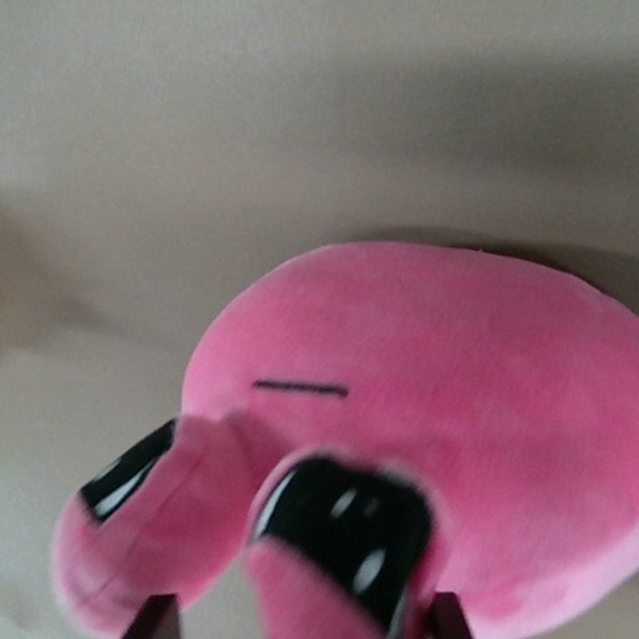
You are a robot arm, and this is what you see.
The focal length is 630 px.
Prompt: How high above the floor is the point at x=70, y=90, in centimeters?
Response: 0.0 cm

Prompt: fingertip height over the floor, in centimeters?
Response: 15.9 cm

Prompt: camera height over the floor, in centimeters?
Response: 25.8 cm

